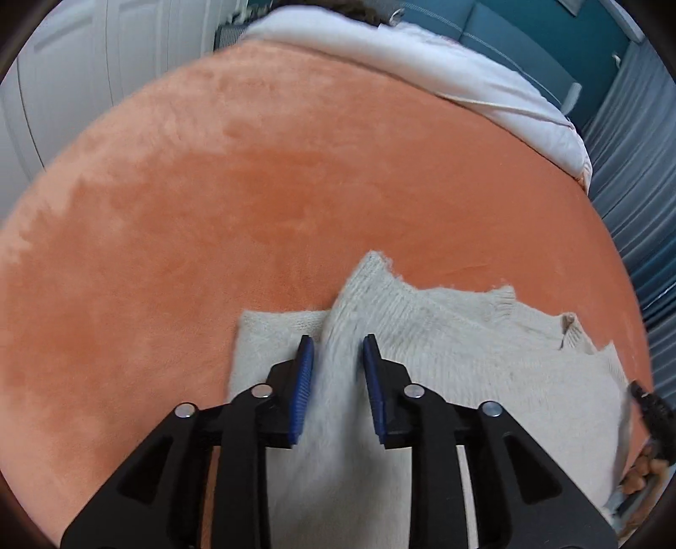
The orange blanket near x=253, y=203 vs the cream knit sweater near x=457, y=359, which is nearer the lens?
cream knit sweater
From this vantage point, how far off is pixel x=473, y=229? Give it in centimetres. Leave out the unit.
27.9
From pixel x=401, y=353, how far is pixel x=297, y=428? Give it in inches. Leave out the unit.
4.0
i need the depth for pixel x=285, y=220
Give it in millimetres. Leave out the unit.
205
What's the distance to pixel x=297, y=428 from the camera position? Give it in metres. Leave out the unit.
0.069
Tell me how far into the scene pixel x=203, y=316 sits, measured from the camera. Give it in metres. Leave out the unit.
0.149
